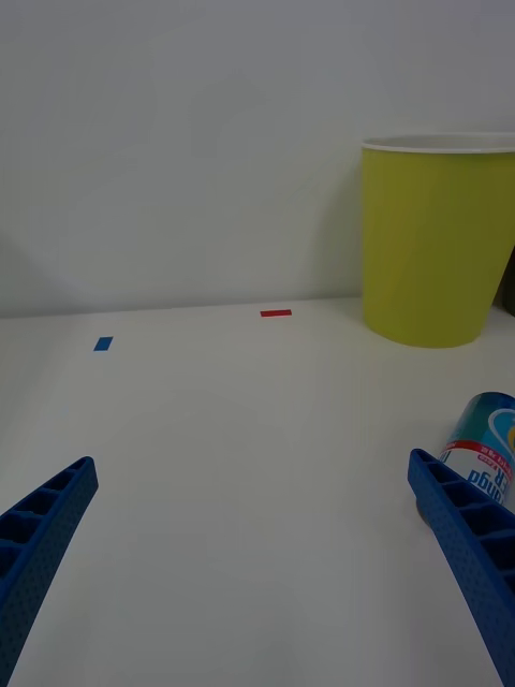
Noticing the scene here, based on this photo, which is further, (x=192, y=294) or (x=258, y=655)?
(x=192, y=294)

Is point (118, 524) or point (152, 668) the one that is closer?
point (152, 668)

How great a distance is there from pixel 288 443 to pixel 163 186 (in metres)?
0.390

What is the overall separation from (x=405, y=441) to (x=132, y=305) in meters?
0.454

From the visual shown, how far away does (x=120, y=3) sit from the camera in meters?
0.470

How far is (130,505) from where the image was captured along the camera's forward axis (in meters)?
0.331

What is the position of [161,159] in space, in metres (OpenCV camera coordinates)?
(-0.125, -0.246, 0.554)

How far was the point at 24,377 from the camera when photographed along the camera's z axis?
505mm

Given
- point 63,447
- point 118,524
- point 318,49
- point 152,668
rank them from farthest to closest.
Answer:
point 318,49
point 63,447
point 118,524
point 152,668

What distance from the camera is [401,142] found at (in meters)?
0.549

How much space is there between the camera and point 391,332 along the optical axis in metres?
0.540

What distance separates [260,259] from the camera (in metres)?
0.630

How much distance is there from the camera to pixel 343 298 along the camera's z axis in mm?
660

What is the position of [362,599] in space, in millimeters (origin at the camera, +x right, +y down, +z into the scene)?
(66, 159, 262)

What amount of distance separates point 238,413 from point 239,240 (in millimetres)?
289

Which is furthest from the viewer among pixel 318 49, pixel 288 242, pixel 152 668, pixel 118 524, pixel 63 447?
pixel 288 242

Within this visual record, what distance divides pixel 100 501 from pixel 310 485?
6.68 inches

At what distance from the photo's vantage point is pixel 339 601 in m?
0.261

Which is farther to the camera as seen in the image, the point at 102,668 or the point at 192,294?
the point at 192,294

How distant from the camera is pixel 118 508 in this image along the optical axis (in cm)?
32.9

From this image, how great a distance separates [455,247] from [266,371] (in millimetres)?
247

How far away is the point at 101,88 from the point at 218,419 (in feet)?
1.395

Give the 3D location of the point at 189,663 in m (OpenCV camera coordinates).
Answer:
(-0.038, 0.179, 0.235)
